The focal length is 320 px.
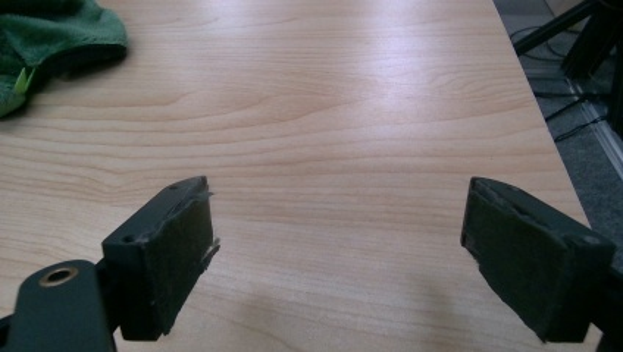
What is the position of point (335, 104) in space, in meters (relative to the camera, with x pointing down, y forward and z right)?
(-0.040, 0.182, 0.014)

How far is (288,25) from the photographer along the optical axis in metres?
0.244

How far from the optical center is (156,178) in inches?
6.17

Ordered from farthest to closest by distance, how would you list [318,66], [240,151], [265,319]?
1. [318,66]
2. [240,151]
3. [265,319]

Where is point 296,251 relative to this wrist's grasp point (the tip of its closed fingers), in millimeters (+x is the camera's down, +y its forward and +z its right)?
(24, 15, -15)

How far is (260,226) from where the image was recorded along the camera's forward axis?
0.136 meters

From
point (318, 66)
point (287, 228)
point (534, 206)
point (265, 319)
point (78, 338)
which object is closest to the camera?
point (78, 338)

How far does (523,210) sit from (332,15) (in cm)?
22.5

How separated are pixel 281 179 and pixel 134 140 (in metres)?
0.090

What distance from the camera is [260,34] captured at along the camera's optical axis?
0.238 meters

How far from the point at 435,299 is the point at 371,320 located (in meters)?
0.024

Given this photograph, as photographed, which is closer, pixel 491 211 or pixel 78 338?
pixel 78 338

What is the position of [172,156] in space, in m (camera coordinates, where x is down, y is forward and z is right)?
(-0.010, 0.166, -0.072)

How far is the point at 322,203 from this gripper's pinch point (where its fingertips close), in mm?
29

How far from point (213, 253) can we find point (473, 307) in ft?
0.318

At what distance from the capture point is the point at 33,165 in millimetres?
169

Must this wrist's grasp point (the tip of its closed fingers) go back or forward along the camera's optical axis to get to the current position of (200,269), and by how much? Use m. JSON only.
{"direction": "back", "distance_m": 0.025}

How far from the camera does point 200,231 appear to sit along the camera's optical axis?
86 millimetres

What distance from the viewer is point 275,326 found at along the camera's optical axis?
0.362 feet

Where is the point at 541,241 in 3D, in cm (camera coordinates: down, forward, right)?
(1.4, 6.5, 4.7)

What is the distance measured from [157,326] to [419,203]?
0.108 meters

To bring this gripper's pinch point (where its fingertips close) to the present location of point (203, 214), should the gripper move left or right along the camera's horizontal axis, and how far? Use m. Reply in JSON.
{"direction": "left", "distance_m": 0.038}

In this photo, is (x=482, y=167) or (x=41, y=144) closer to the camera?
(x=482, y=167)

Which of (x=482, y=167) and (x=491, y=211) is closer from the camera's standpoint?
(x=491, y=211)

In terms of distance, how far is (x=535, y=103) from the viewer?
17.0cm

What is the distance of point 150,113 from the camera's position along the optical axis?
7.44 inches

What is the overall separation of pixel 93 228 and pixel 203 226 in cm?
8.7
